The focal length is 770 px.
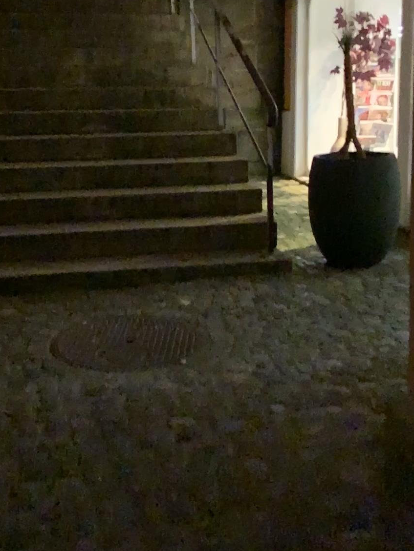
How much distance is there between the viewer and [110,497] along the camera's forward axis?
235 cm

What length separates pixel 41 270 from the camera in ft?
14.6

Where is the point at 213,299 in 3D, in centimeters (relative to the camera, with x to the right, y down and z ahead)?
(3, 13, 419)

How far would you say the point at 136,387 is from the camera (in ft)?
10.2

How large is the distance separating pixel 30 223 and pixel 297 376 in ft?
7.58

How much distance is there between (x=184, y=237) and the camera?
4.83 meters

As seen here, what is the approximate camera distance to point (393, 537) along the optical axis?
218cm

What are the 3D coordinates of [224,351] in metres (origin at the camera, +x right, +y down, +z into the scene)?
(0.07, 0.33, 3.49)

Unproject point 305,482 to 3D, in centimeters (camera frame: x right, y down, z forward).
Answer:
(29, 62, 242)

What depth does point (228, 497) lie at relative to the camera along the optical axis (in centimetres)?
235

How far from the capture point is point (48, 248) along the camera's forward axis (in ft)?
15.3

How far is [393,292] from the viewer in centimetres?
419

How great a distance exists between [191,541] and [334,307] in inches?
80.5

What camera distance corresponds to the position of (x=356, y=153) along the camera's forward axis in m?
4.70
